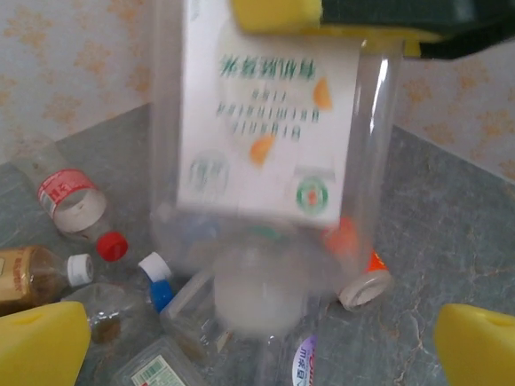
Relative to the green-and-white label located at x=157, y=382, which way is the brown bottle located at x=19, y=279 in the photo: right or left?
Left.
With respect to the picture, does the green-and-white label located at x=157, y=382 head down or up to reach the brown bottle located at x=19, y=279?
Up.
